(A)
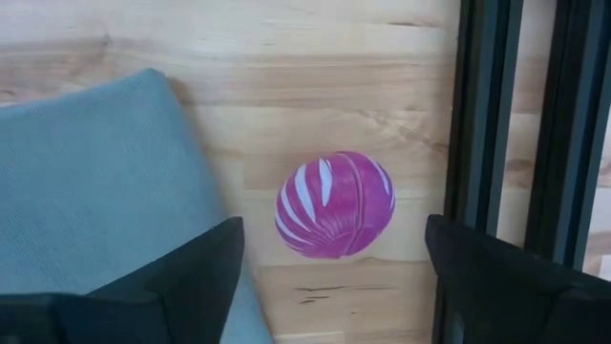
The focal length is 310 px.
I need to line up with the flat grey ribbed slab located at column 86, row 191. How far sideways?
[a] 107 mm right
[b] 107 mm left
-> [b] 107 mm left
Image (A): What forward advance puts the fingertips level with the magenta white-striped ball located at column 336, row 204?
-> 15 mm
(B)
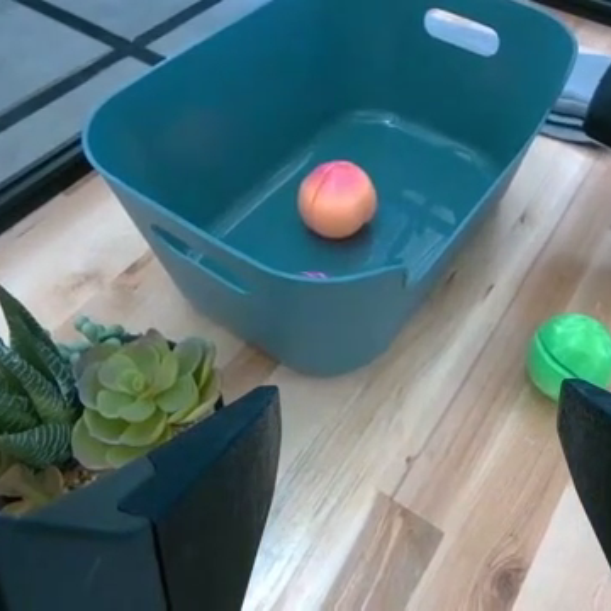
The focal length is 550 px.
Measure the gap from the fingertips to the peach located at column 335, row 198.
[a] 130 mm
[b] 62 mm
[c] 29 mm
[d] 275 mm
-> [d] 275 mm
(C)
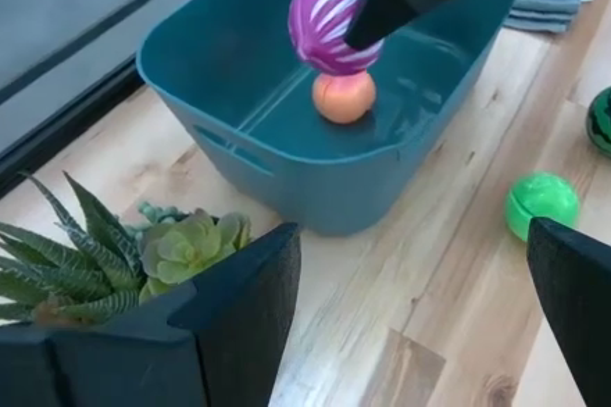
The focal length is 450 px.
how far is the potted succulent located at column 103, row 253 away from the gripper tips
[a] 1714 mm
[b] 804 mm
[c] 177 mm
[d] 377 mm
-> [c] 177 mm
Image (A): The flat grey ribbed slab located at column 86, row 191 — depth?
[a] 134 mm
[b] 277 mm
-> [a] 134 mm
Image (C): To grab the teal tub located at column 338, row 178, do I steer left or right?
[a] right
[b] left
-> [b] left
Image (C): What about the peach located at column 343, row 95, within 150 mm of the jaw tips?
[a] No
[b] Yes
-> [a] No
